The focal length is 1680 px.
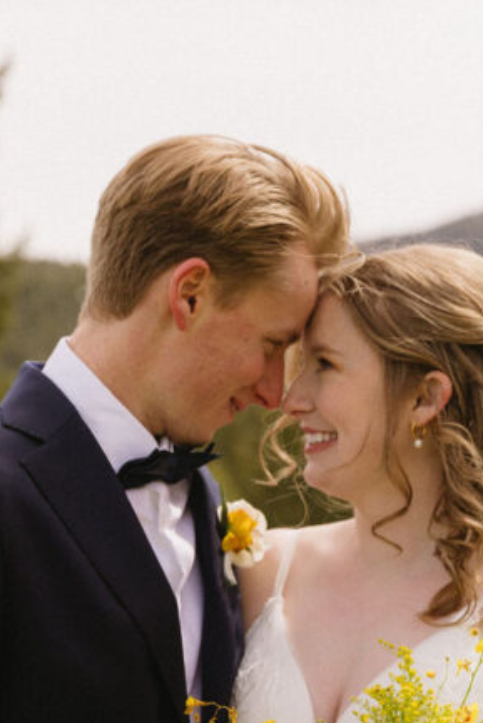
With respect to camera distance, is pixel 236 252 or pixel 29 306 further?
pixel 29 306

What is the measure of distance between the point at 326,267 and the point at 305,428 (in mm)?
308

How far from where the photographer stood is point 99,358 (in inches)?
119

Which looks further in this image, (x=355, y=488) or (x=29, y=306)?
(x=29, y=306)

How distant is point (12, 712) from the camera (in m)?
2.65

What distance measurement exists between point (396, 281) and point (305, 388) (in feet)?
0.87

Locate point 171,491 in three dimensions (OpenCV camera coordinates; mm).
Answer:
(-129, 239, 3076)

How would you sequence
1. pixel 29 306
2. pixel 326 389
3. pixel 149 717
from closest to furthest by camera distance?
pixel 149 717 < pixel 326 389 < pixel 29 306

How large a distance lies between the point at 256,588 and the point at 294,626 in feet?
0.67

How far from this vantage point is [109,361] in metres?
3.01

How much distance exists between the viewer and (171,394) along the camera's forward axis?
300 centimetres

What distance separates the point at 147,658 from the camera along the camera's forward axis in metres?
2.71

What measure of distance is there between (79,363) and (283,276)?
0.41 metres

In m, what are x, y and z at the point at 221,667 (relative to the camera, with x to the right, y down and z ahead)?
(-0.04, 0.55, 2.99)

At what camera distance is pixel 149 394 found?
2996 millimetres

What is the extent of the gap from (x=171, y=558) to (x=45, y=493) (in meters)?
0.35

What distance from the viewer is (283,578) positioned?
3348 millimetres

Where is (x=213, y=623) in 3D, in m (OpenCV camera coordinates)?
(-0.05, 0.48, 3.03)

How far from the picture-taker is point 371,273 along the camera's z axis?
3203mm

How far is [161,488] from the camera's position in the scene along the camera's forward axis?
3.01 meters

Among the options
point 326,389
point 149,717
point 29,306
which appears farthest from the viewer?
point 29,306

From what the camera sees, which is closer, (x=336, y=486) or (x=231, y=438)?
(x=336, y=486)

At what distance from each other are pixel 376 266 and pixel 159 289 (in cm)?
46
